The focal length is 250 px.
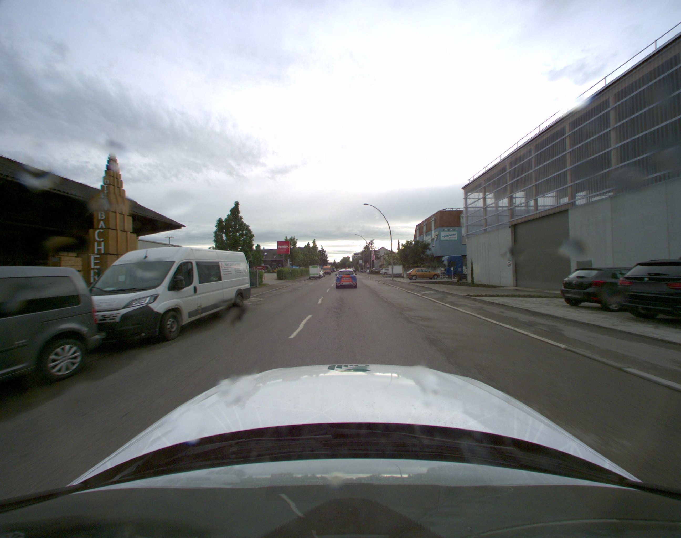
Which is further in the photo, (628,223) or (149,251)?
(628,223)

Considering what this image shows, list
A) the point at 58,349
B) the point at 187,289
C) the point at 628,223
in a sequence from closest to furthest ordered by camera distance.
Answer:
the point at 58,349 → the point at 187,289 → the point at 628,223

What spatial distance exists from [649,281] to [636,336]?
8.51ft

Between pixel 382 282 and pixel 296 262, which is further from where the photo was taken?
pixel 296 262

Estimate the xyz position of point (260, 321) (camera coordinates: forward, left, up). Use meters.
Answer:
(8.08, 2.68, -1.68)

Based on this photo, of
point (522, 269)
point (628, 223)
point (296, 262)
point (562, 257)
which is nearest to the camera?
point (628, 223)

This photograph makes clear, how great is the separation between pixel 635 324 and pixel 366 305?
7676 millimetres

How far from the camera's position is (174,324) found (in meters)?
6.38

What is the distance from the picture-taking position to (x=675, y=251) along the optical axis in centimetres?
1265

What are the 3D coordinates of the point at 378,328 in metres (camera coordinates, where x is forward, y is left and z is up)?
(6.50, -0.85, -1.54)

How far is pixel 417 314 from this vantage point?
27.5ft

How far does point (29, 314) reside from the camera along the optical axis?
3.71m

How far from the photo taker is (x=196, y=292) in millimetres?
7375

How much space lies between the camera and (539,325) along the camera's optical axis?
21.3 feet

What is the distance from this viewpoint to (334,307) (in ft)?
33.4

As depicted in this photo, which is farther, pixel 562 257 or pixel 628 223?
pixel 562 257

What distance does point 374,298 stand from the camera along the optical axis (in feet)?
42.7

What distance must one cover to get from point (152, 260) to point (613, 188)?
76.7 feet

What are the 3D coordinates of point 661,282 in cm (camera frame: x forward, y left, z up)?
(645, -800, -38)

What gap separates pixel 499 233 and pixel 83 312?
30.7m

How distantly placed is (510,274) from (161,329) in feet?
92.5

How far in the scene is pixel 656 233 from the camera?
13.4 metres

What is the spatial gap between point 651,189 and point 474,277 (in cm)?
1930
